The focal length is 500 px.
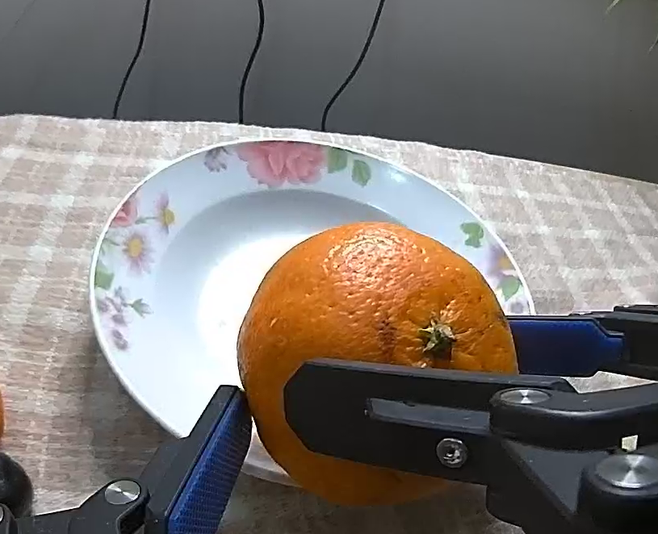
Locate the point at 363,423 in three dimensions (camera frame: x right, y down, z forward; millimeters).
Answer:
(6, 28, 85)

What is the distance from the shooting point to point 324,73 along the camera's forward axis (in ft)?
1.435

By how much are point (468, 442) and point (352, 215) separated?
187mm

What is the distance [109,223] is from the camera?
183 mm

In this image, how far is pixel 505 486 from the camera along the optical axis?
0.060m

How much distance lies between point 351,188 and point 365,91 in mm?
240

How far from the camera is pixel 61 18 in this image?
362mm

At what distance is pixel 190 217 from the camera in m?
0.215

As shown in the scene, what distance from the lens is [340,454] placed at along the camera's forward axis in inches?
3.53

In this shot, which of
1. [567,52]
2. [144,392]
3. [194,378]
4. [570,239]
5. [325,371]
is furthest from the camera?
[567,52]

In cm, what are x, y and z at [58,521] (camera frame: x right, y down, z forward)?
(-4.8, 4.4, 6.9)

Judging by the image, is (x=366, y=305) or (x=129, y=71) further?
(x=129, y=71)

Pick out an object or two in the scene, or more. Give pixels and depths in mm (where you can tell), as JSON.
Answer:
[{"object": "large orange", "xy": [375, 356]}, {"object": "white floral plate", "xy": [165, 244], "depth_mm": 201}]

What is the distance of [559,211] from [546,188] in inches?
1.16

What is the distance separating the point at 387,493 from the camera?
0.101 meters

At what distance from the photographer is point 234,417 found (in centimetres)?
10.5

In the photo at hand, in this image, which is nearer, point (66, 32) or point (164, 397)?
point (164, 397)

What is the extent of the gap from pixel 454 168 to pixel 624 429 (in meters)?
0.305
